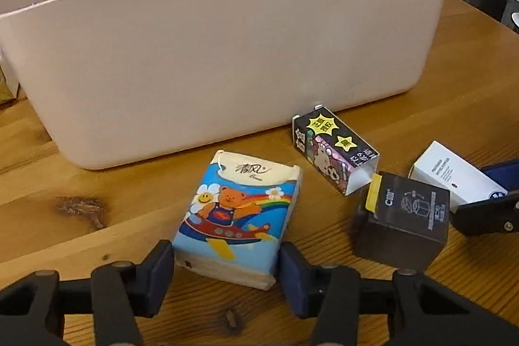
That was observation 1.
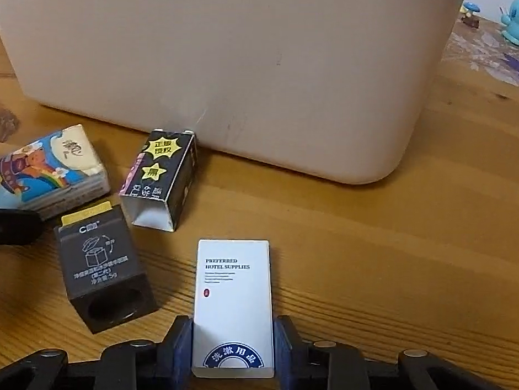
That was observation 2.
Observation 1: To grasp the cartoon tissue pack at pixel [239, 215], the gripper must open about 5 centimetres.
